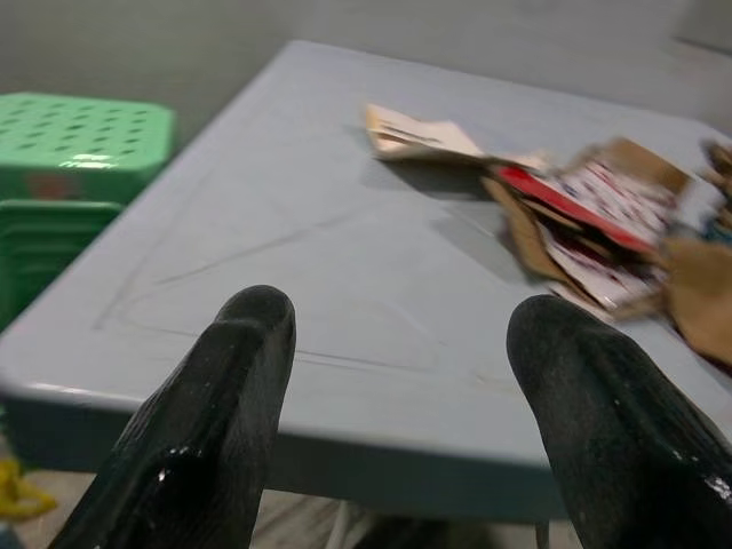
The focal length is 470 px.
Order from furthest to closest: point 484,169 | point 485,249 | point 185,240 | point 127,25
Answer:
point 127,25
point 484,169
point 485,249
point 185,240

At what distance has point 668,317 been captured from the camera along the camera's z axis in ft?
0.865

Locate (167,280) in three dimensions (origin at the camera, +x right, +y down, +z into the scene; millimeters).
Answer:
(-93, 3, 208)

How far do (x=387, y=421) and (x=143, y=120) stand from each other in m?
0.765

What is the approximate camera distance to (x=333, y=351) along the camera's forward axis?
0.191 metres

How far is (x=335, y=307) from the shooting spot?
0.707 feet

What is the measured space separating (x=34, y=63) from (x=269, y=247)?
900 millimetres

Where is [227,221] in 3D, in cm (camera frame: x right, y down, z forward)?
(-8.2, -3.0, 26.0)

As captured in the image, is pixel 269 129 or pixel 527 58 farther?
pixel 527 58

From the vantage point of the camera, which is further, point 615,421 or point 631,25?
point 631,25

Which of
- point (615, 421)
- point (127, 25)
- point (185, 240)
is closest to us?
point (615, 421)

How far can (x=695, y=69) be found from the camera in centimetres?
85.2

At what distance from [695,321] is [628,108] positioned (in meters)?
0.751

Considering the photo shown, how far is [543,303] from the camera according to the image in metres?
0.096

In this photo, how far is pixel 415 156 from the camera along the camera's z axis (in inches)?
13.64

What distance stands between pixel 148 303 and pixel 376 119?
27.8 cm

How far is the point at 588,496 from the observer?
0.238 feet

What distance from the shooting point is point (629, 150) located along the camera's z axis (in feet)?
1.252

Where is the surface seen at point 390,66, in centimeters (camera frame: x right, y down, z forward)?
(3.3, -35.9, 79.5)

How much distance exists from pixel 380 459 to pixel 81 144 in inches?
25.75

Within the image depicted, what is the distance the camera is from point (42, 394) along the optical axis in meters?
0.152

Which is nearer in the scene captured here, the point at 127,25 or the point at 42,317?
the point at 42,317
